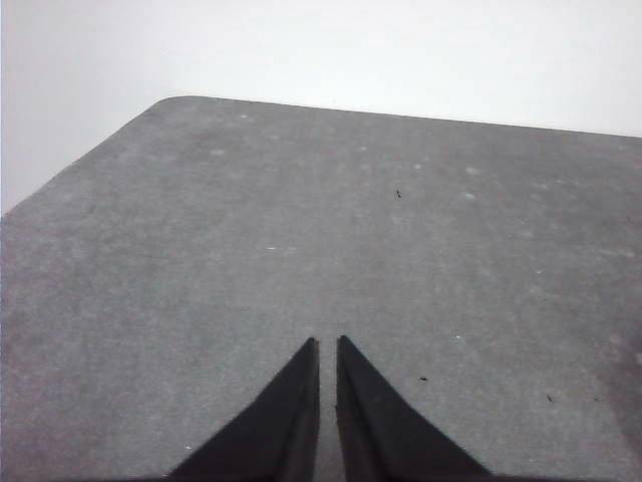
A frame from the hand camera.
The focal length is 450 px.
- Which has the lower depth value, the surface at column 436, row 40 or the surface at column 301, row 239?
- That's the surface at column 301, row 239.
- Which has the lower depth value, the surface at column 210, row 248 or the surface at column 89, row 367?
- That's the surface at column 89, row 367.
- Which has the lower depth value, the surface at column 156, row 351 or the surface at column 466, row 41?
- That's the surface at column 156, row 351.
- Depth reading at the surface at column 209, row 330 (cm)?
- Its depth is about 29.3 centimetres.
- Distance of the surface at column 301, row 239 relative to the surface at column 209, row 330 (cm)?
- It's about 12.7 centimetres.
